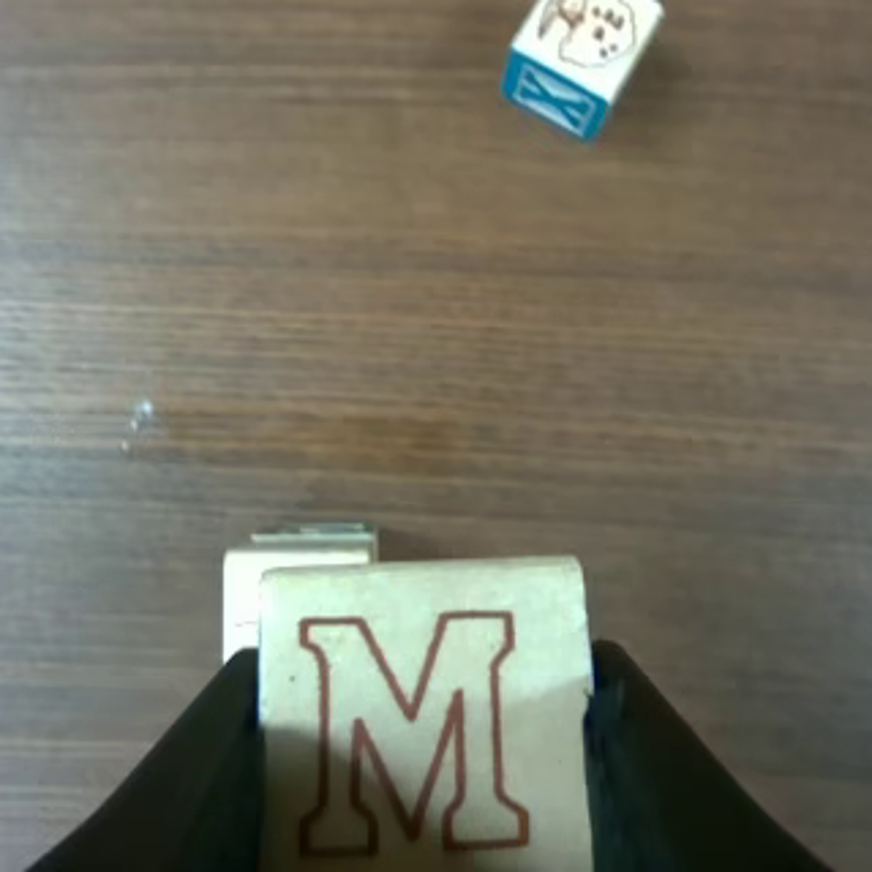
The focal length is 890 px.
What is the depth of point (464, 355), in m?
0.247
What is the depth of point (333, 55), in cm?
25.5
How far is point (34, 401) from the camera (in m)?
0.245
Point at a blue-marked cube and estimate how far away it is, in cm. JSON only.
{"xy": [587, 47], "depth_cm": 22.5}
